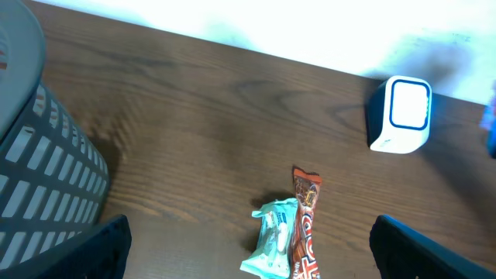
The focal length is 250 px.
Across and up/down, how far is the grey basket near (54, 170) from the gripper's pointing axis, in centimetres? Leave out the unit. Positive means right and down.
[-17.6, 5.2]
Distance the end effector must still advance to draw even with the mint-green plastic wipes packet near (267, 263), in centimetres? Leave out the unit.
16.6
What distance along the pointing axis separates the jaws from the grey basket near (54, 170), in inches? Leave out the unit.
4.7
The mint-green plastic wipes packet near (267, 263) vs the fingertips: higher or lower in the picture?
lower
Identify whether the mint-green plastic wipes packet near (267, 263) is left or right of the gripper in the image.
right
